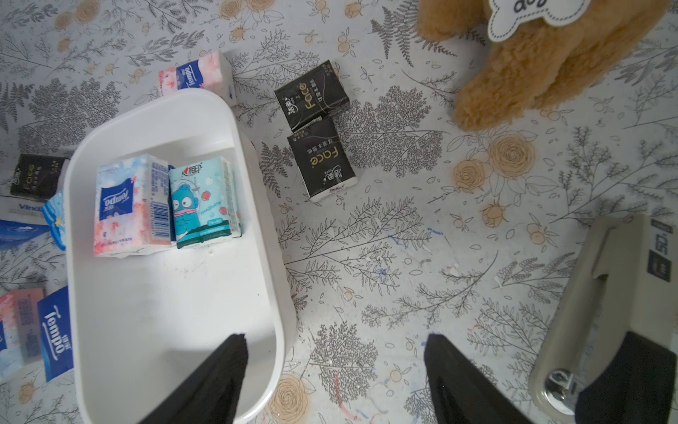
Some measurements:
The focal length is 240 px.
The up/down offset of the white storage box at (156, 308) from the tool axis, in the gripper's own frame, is 99 millimeters down.
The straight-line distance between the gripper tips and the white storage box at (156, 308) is 234 millimeters.
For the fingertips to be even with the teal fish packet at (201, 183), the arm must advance 144 millimeters.
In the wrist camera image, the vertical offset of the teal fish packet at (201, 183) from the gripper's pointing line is 12 millimeters up.
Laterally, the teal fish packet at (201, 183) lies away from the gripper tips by 126 millimeters to the left.
